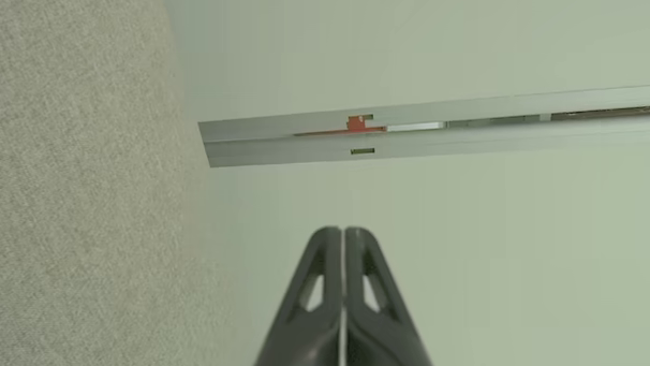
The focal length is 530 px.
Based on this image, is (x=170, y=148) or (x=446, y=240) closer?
(x=170, y=148)

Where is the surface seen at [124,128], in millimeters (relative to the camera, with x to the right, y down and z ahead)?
(-111, -31, 294)

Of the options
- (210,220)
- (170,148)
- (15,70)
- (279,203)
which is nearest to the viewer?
(15,70)

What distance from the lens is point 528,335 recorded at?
905mm

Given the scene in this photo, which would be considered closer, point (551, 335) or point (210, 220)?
point (210, 220)

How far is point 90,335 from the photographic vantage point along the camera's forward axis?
0.800ft

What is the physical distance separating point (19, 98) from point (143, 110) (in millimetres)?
110

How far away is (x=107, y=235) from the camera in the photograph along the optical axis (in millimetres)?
266

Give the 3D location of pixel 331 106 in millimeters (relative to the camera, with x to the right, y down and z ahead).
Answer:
(11, -107, 740)

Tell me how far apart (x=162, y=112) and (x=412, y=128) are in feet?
1.537

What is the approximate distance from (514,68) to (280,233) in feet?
1.395

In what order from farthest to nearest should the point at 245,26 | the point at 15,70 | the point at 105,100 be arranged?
the point at 245,26
the point at 105,100
the point at 15,70

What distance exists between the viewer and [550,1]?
25.54 inches

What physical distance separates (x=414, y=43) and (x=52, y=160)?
1.791 feet

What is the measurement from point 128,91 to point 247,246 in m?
0.579

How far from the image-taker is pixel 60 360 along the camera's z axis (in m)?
0.222

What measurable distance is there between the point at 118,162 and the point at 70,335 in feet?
0.314

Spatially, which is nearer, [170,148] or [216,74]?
[170,148]

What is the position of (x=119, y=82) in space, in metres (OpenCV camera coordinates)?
(-0.114, -0.057, 0.295)

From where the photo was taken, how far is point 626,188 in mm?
758

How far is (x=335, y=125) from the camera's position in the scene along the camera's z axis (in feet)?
2.482

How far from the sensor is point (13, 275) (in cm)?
20.0

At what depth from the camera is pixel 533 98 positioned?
2.321 ft
